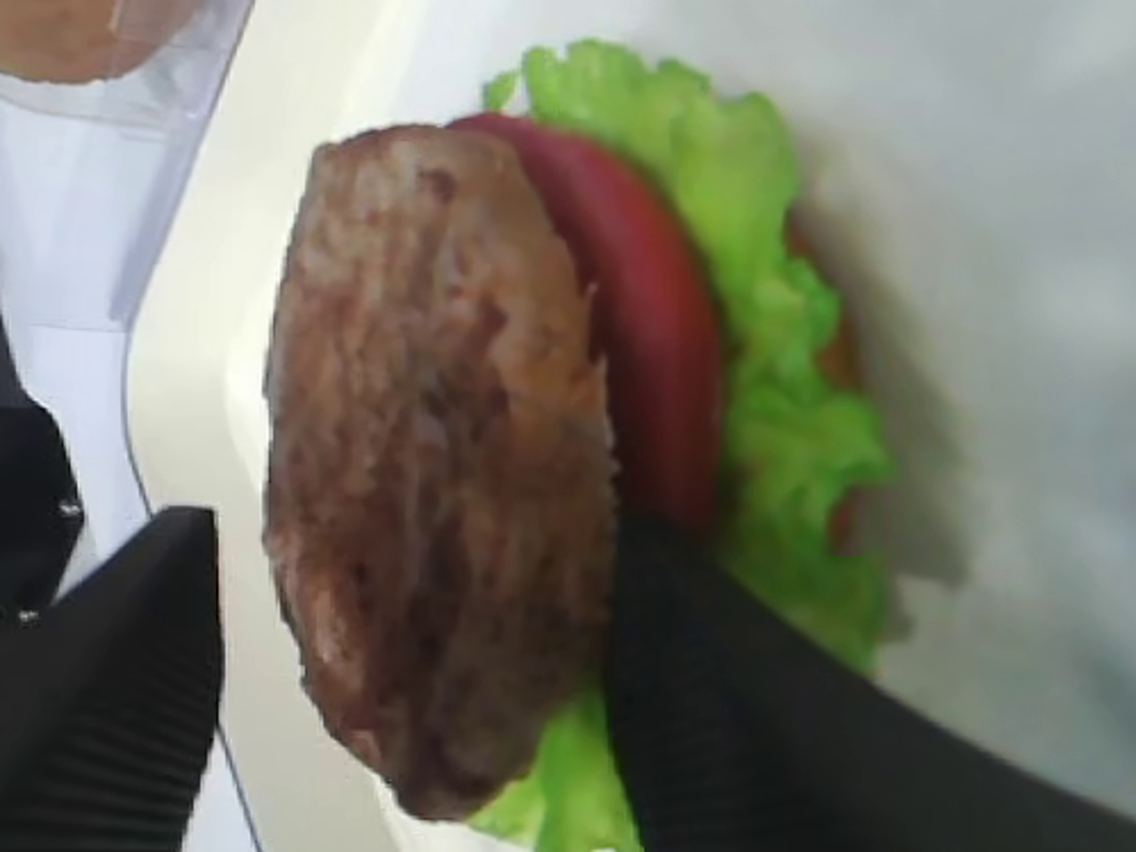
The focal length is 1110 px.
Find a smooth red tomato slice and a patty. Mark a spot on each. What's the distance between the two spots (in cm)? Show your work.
Smooth red tomato slice: pixel (652, 340), depth ≈ 13.1 cm
Patty: pixel (435, 582), depth ≈ 12.7 cm
Gap in the image plane ≈ 3.8 cm
Depth gap = 13.1 - 12.7 = 0.4 cm
Straight-line distance = sqrt(gap in the image plane^2 + depth gap^2) = sqrt(3.8^2 + 0.4^2) = 3.8 cm
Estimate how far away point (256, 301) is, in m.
0.280
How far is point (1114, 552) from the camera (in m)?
0.119
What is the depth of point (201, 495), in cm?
27.9
